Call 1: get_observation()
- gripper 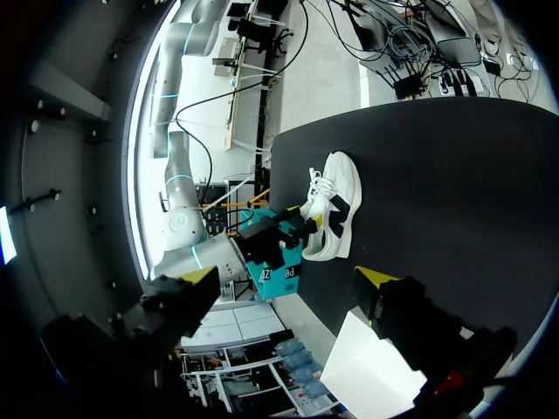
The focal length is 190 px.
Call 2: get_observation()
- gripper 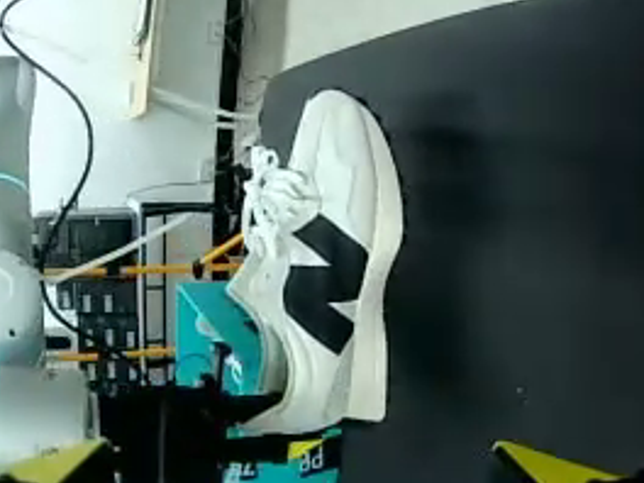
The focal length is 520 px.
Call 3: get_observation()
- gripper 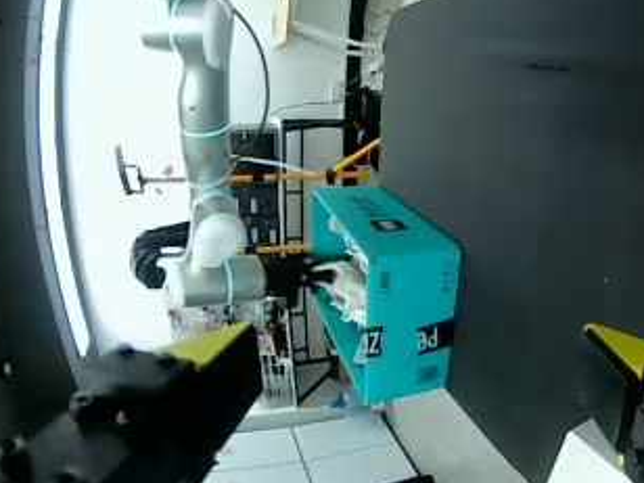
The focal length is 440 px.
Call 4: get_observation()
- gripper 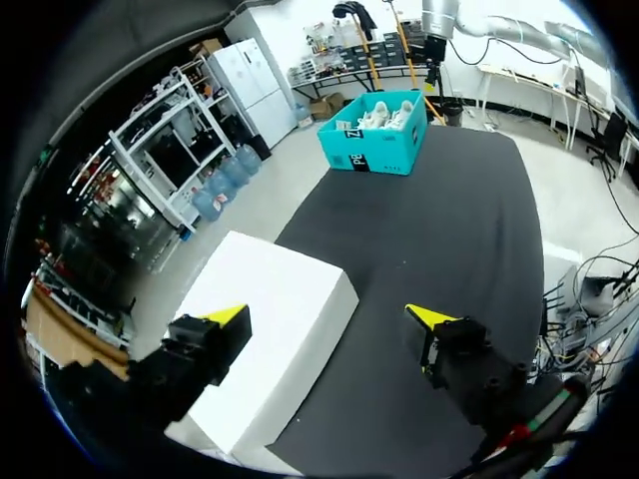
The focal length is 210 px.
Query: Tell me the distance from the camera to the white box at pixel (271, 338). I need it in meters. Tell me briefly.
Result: I'd say 0.27 meters.
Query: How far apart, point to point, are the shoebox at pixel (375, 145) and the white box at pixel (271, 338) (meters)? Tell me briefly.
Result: I get 0.55 meters.
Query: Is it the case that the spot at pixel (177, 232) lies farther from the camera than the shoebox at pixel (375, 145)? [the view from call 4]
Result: yes
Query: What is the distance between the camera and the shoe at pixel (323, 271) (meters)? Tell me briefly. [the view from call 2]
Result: Looks like 0.39 meters.
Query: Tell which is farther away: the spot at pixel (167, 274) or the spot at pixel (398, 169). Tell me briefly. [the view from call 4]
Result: The spot at pixel (167, 274) lies farther out.
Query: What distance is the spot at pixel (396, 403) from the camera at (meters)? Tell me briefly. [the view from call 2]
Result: Roughly 0.59 meters.
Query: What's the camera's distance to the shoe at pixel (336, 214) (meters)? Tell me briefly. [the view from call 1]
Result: The camera is 0.43 meters from the shoe at pixel (336, 214).
